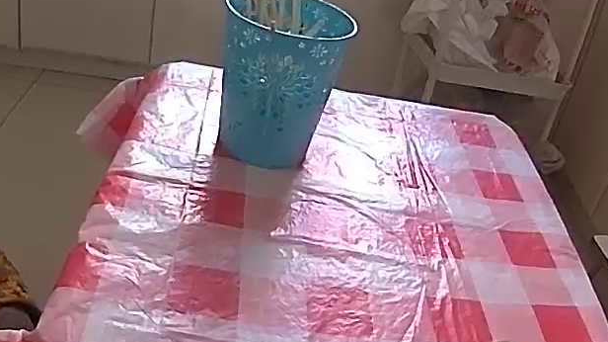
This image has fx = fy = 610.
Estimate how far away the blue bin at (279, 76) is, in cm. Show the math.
Real size ~ 11.1 cm
Edges: (223, 75), (333, 85)
Apparent size = sqrt((333 - 223)**2 + (85 - 75)**2) = 110 px
Distance = focal length * real size / apparent size = 610 * 11.1 / 110 = 61.6 cm
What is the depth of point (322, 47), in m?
0.558
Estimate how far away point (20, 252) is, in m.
1.085
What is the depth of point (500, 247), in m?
0.582
